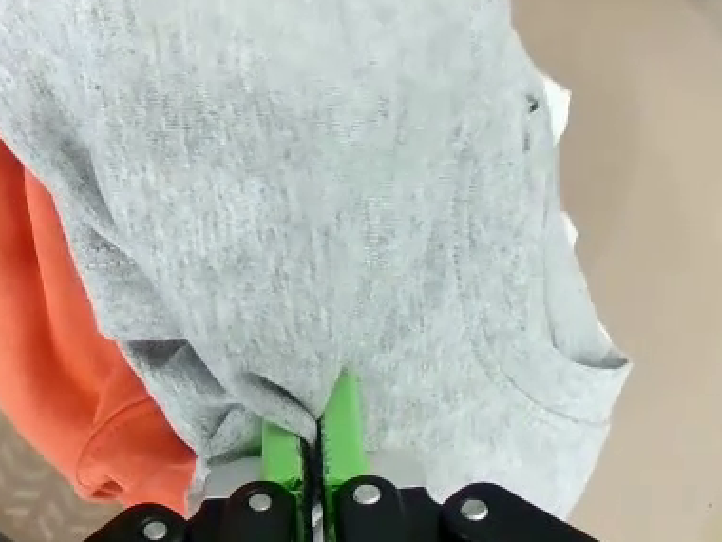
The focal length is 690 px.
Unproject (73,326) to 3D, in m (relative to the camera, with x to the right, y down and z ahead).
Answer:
(-0.081, 0.017, 0.182)

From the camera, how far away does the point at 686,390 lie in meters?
0.365

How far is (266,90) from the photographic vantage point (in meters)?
0.115

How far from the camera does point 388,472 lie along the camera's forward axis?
11.8 centimetres

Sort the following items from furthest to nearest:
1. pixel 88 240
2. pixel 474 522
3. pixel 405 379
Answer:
pixel 405 379, pixel 88 240, pixel 474 522

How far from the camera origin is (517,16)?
30.7 cm

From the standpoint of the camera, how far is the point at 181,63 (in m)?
0.110

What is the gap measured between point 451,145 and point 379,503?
0.073 metres

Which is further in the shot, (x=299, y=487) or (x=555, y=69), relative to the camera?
(x=555, y=69)

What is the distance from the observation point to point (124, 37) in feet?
0.353

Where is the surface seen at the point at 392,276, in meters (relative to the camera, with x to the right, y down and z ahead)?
(0.007, 0.001, 0.144)

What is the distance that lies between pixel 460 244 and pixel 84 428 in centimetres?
12.1

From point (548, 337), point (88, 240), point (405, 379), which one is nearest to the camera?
point (88, 240)

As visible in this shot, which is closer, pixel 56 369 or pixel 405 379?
pixel 405 379

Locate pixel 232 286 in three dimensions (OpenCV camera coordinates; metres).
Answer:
(-0.023, 0.003, 0.121)

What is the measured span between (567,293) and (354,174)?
85 mm

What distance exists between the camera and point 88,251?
0.125 m

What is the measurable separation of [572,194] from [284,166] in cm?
24.0

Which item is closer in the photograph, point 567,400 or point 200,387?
point 200,387

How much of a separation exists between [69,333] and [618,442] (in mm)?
299

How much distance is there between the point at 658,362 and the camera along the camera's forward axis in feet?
1.171

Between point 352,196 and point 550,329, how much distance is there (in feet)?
0.260

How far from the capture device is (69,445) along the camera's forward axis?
0.622ft
